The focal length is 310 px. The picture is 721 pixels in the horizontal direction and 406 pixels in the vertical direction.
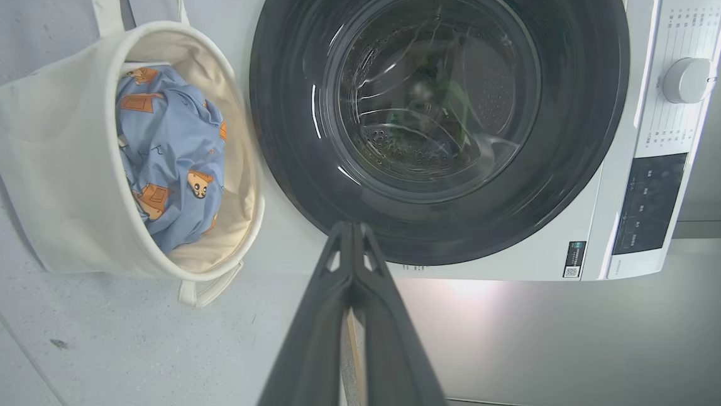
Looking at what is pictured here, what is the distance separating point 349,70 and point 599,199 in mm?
420

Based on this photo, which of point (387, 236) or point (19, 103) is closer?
point (19, 103)

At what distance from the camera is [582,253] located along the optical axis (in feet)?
1.594

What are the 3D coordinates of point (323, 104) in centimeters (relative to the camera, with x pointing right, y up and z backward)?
(-5.6, 15.0, -47.4)

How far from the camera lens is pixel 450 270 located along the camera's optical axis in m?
0.537

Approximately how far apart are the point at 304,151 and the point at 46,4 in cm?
40.3

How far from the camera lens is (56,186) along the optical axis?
0.302 m

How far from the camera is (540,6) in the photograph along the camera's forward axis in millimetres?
361

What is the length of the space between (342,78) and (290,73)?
0.260 ft

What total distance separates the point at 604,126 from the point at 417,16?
0.283 m

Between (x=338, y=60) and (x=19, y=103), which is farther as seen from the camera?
(x=338, y=60)

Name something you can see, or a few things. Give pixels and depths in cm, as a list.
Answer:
- dark control panel (649,201): 44.8 cm
- white round dial (686,80): 36.6 cm

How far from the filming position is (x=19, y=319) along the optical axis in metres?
0.366

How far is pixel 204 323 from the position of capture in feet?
2.287

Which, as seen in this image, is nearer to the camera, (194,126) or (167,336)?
(194,126)

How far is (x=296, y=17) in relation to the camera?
0.406 meters

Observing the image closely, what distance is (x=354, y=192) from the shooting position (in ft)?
1.641

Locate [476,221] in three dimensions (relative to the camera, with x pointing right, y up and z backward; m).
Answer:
(0.175, -0.029, -0.466)
